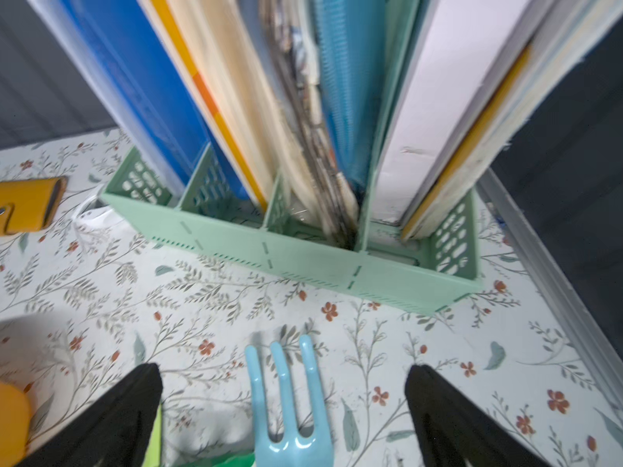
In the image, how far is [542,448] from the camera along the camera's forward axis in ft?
0.772

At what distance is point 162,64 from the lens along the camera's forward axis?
186 millimetres

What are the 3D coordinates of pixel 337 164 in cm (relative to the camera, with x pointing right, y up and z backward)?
(1.9, 5.0, -20.6)

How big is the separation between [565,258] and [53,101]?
73.3cm

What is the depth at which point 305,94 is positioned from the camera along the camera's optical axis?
148 mm

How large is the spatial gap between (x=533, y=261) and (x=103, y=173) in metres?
0.577

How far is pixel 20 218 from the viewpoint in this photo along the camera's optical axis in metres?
0.303

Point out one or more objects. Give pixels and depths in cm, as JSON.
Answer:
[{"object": "pale-blue fork", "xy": [286, 403], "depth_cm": 23.6}]

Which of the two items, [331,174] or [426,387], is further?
[331,174]

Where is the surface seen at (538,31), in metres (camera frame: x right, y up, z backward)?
(0.110, 0.092, -0.138)

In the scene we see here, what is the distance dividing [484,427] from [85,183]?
0.474m

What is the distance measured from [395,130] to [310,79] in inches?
3.44

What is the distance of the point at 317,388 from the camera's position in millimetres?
241

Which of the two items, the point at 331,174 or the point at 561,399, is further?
the point at 561,399

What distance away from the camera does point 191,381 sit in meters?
0.244

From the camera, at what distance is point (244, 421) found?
23.2 centimetres

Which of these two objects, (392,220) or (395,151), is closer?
(395,151)

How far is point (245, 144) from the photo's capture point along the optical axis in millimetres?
226
